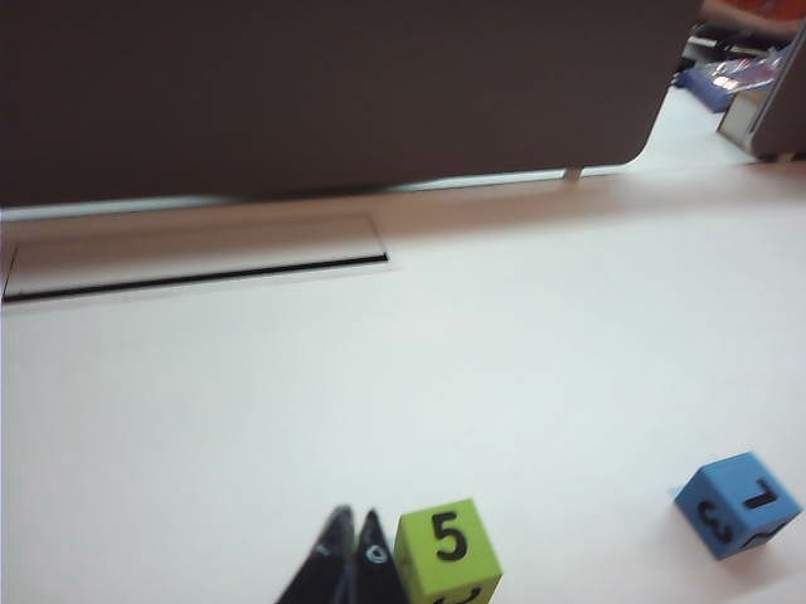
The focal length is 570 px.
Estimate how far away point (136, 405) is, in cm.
46.4
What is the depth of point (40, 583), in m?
0.358
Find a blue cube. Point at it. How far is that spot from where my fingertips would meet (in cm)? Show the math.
Where the fingertips would meet: pixel (357, 532), depth ≈ 9.5 cm
Blue cube: pixel (737, 506), depth ≈ 39.3 cm
Forward = object depth − fingertip depth = 39.3 − 9.5 = 29.8 cm
Right of the fingertips ≈ 23.1 cm
Down from the fingertips ≈ 10.1 cm
Straight-line distance = √(forward² + right² + down²) = √(29.8² + 23.1² + 10.1²) = 39.0 cm
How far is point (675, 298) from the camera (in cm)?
64.3
